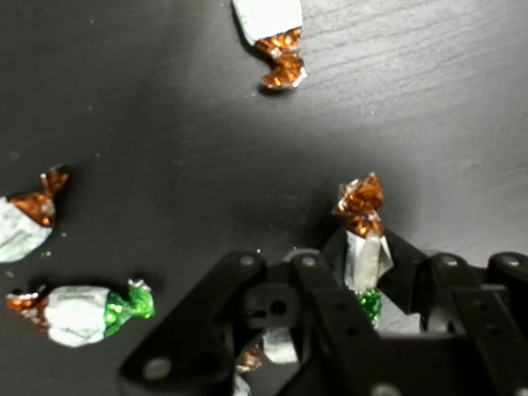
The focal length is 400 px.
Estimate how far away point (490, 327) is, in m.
0.088
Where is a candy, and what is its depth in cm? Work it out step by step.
Pixel: (82, 312)
Endpoints: (78, 285), (85, 344)
Apparent span = √((85 − 78)² + (344 − 285)²) = 59 px
Real span ≈ 2.3 cm
Distance = focal length × real span ÷ apparent span = 400 × 2.3 ÷ 59 = 15.6 cm
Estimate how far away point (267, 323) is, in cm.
10.7
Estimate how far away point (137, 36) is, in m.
0.151
